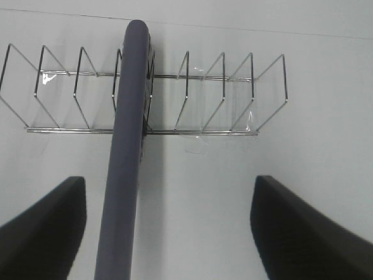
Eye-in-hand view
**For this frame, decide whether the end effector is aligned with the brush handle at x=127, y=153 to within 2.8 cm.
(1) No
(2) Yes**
1

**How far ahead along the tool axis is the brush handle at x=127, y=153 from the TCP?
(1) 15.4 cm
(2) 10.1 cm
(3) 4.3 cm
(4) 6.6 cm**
1

